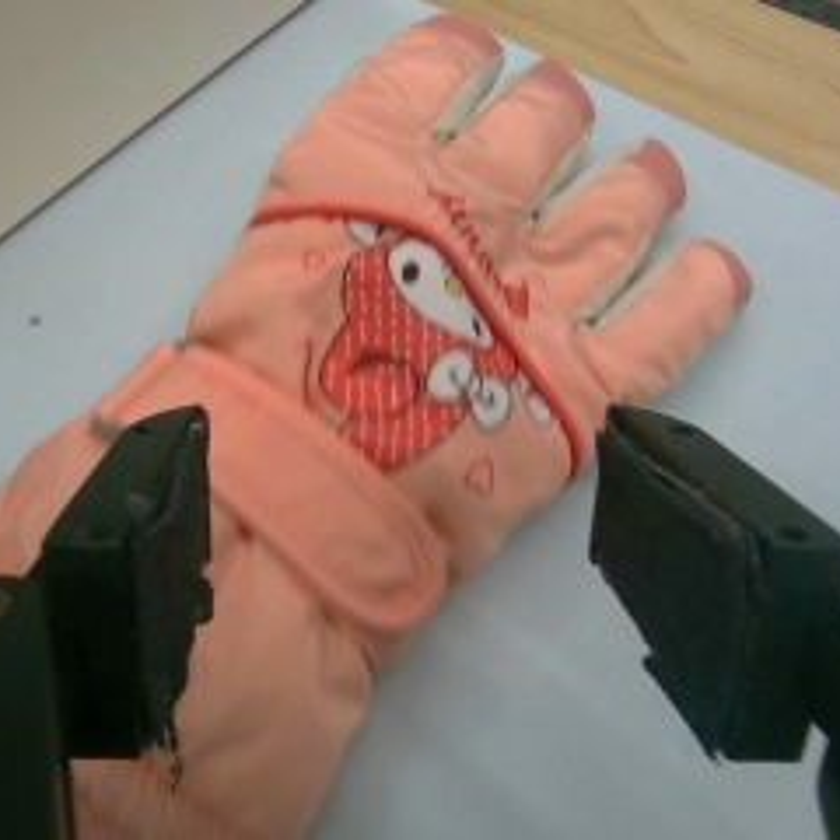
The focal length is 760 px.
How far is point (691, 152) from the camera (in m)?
0.23
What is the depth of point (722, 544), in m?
0.07
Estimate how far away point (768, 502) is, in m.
0.08
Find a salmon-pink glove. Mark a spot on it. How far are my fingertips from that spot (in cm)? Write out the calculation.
Where the fingertips would meet: pixel (398, 463), depth ~ 11.2 cm
Salmon-pink glove: pixel (435, 316), depth ~ 14.7 cm
Ahead = object depth - fingertip depth = 14.7 - 11.2 = 3.5 cm
Right of the fingertips ~ 1.0 cm
Down from the fingertips ~ -2.6 cm
Distance = sqrt(ahead**2 + right**2 + down**2) = sqrt(3.5**2 + 1.0**2 + (-2.6)**2) = 4.5 cm
